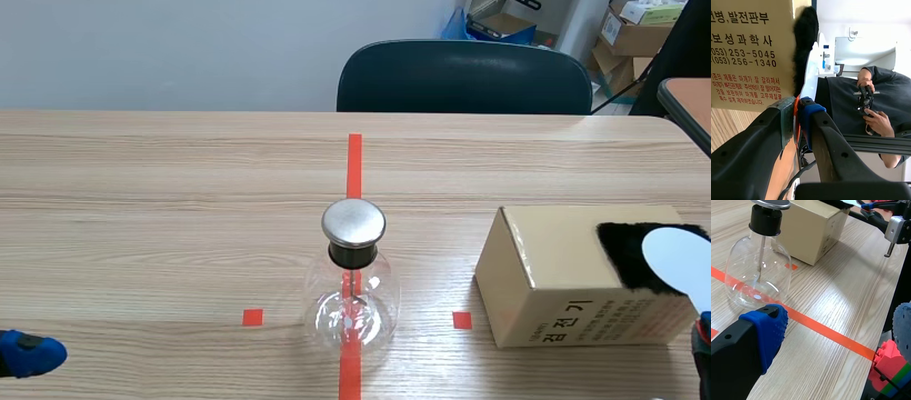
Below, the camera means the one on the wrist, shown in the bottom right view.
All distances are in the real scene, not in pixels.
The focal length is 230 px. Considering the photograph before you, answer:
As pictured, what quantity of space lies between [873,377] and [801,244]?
0.278m

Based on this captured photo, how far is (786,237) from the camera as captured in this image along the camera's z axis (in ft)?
1.475

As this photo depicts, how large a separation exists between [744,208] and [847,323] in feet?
1.422

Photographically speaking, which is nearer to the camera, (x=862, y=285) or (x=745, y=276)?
(x=745, y=276)

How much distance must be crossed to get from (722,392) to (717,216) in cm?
53.6

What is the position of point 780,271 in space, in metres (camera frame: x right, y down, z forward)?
(-0.042, -0.039, 0.315)

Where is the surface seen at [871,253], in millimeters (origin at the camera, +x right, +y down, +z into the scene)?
(160, -122, 581)

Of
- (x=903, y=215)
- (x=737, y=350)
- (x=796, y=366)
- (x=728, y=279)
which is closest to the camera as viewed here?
(x=737, y=350)

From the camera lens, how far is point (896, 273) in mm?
529

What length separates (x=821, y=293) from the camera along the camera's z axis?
407mm

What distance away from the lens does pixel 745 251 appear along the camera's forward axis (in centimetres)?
29.1

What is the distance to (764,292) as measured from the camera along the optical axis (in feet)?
1.039

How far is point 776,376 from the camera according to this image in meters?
0.268

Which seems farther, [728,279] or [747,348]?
[728,279]

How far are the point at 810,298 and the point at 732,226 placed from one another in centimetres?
26.9

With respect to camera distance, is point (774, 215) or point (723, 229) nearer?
point (774, 215)

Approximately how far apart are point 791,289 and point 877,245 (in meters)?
0.346

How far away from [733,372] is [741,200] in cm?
64.5

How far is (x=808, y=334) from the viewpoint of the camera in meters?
0.328

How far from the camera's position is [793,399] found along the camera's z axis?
0.822 ft

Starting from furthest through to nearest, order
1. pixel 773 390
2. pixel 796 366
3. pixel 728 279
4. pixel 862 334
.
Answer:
pixel 862 334 → pixel 728 279 → pixel 796 366 → pixel 773 390

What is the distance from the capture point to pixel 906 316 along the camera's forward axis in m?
0.117

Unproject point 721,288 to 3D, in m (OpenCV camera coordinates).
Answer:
(-0.140, -0.019, 0.359)
